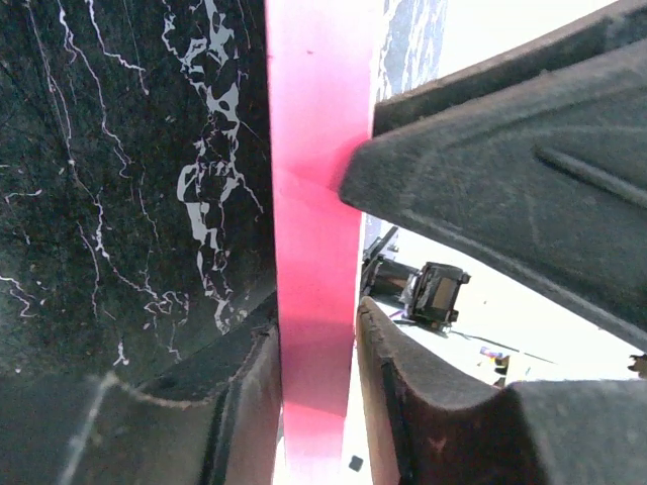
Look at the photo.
| the spot at pixel (315, 94) z distance from camera | 82 mm |
| the spot at pixel (29, 150) z distance from camera | 160 mm |
| the spot at pixel (368, 348) z distance from camera | 101 mm |
